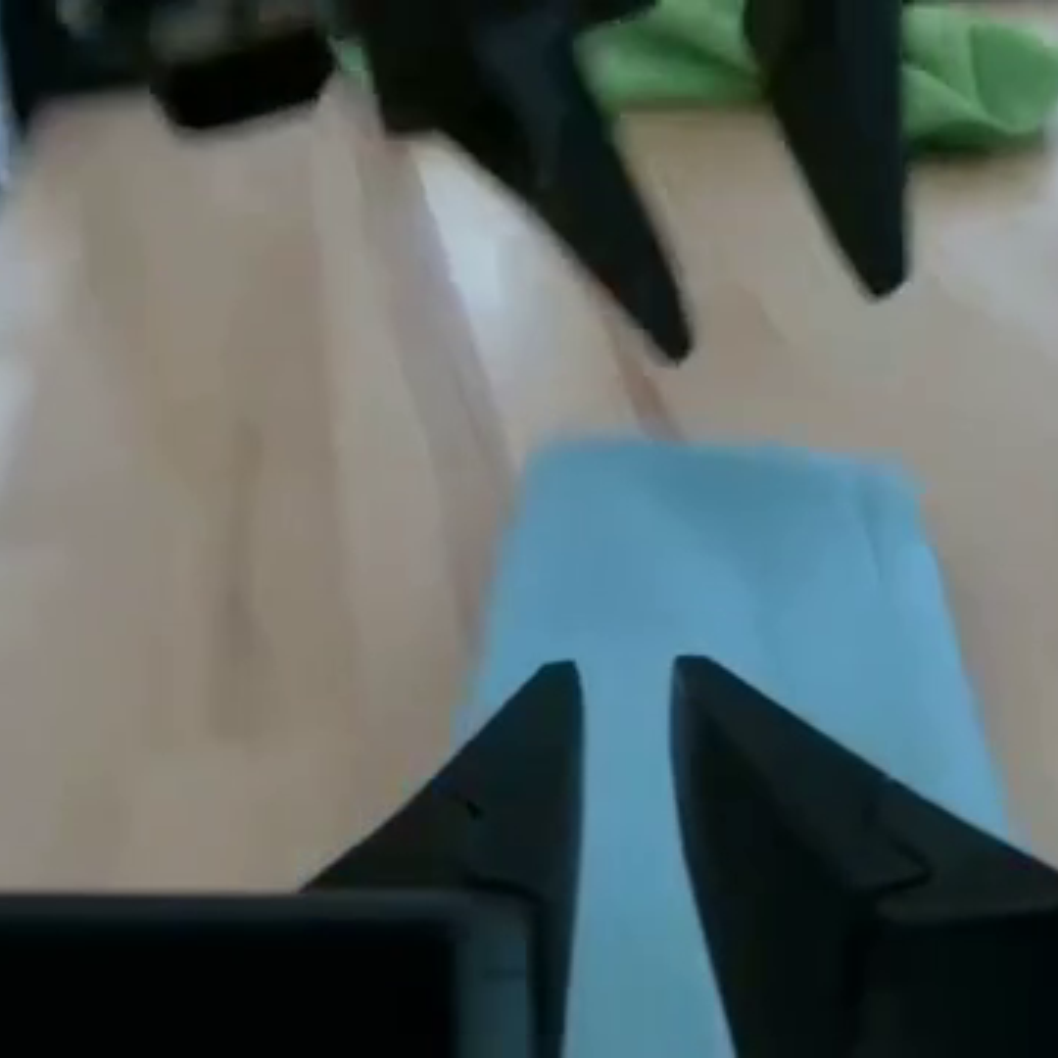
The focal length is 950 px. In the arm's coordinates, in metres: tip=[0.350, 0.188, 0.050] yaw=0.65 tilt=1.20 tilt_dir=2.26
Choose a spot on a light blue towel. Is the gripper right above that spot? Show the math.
Light blue towel: at (739, 556)
Going straight down, the gripper lands at: (627, 950)
Offset right in the image ≈ 0.031 m
Offset up in the image ≈ 0.088 m
Image right, in the arm's axes = (cos(yaw), sin(yaw)) = (cos(0.65), sin(0.65)) = (0.796, 0.605)
Image up, in the arm's axes = (-sin(yaw), cos(yaw)) = (-0.605, 0.796)
Move = offset right * image right + offset up * image up = 0.031 * (0.796, 0.605) + 0.088 * (-0.605, 0.796) = (-0.029, 0.089) m
New position = tip + move = (0.350, 0.188) + (-0.029, 0.089) = (0.321, 0.277) m
Length of the move = sqrt((-0.029)^2 + 0.089^2) = 0.094 m
Lined up (within 0.02 m)? 0.094 >= 0.02, so no
